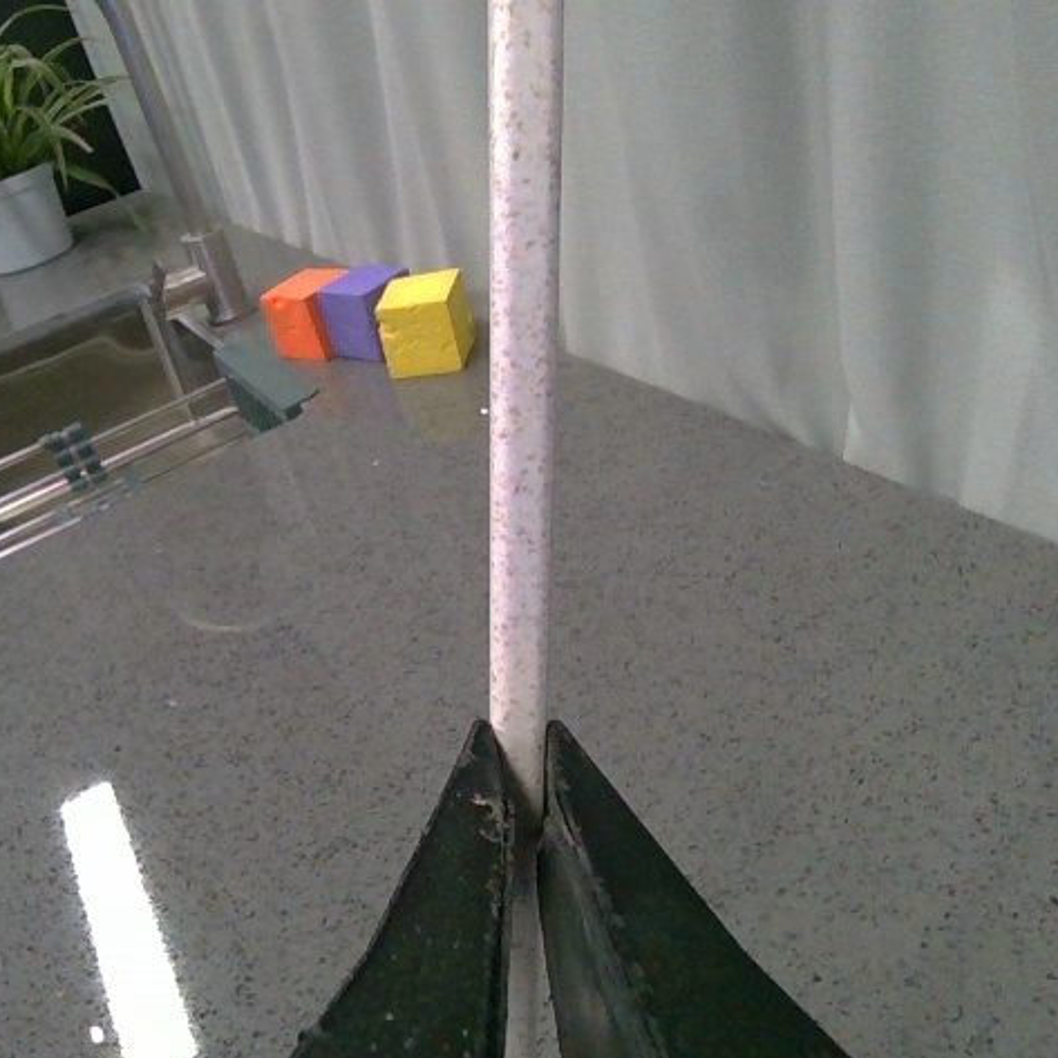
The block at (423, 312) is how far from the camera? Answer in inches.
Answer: 26.4in
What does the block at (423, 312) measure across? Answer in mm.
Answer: 77mm
